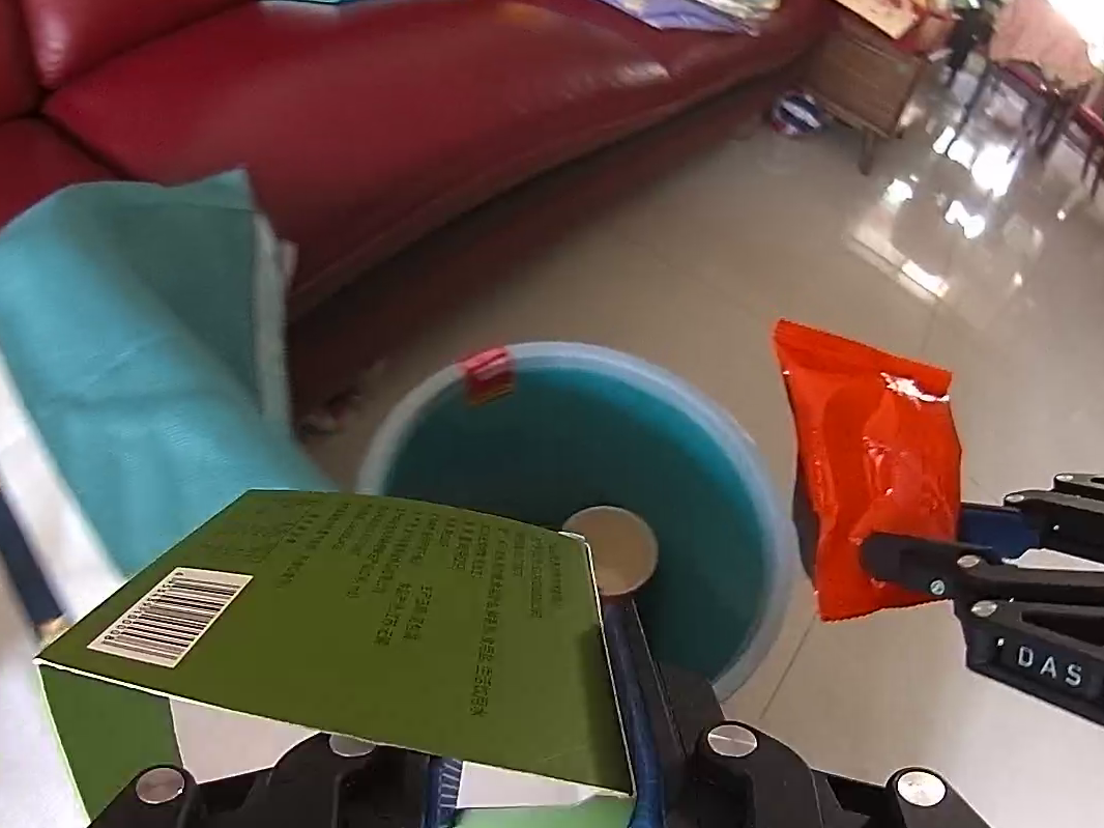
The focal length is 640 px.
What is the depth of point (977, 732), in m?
0.704
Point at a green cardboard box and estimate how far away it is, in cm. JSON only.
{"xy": [418, 625], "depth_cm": 10.9}
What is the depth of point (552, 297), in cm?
101.5
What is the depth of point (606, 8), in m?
0.831
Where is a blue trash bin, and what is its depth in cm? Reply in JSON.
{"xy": [591, 424], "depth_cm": 41.3}
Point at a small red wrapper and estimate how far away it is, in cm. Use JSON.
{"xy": [878, 457], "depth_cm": 20.2}
